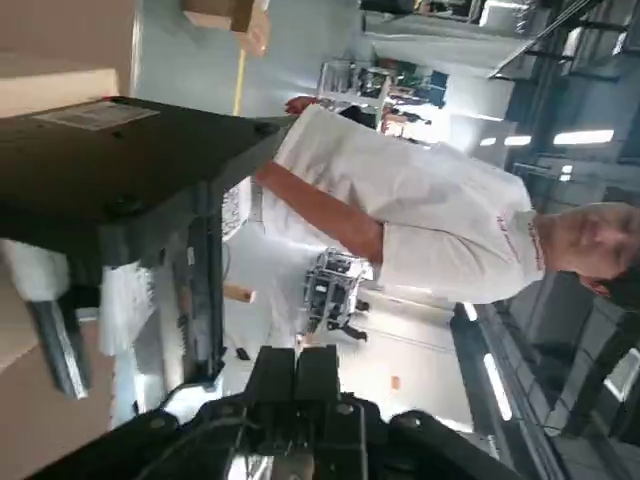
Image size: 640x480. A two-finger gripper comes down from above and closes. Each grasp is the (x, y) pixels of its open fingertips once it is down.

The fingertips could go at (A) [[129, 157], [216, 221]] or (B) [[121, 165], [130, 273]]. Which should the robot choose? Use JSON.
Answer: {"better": "B", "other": "blocked"}

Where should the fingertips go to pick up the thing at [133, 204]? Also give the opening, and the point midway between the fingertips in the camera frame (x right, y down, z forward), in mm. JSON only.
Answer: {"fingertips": [[186, 154], [188, 231]], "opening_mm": 45, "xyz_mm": [-73, -26, 207]}

